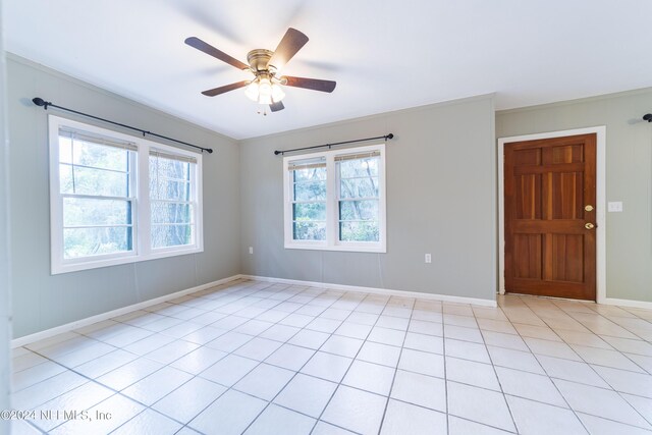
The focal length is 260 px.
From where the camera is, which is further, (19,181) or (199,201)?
(199,201)

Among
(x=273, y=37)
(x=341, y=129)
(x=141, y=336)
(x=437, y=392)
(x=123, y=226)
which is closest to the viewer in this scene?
(x=437, y=392)

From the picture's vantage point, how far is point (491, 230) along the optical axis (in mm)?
3131

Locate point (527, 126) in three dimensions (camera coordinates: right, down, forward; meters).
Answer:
(2.69, -1.21, 3.49)

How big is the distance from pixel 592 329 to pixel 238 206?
489 cm

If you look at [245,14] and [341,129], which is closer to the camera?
[245,14]

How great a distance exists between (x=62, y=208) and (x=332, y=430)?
3136mm

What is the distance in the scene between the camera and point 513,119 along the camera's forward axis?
11.7 feet

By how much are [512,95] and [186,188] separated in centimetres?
452

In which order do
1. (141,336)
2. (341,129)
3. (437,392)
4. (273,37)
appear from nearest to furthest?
(437,392) → (273,37) → (141,336) → (341,129)

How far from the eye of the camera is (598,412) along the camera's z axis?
1510 mm

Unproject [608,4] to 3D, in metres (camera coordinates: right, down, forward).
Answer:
(1.98, -1.49, 1.82)

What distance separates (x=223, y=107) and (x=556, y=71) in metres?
3.74

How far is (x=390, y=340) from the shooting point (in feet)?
7.75

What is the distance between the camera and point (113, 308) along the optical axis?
2.95m

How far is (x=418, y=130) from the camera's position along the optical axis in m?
3.48

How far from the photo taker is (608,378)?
1791mm

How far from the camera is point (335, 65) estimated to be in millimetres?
2527

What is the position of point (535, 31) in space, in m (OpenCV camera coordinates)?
(1.66, -1.48, 2.07)

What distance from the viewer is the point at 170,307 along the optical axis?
10.7ft

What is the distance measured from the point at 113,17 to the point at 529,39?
326 cm

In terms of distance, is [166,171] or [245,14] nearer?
[245,14]

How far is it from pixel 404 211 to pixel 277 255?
2.21m
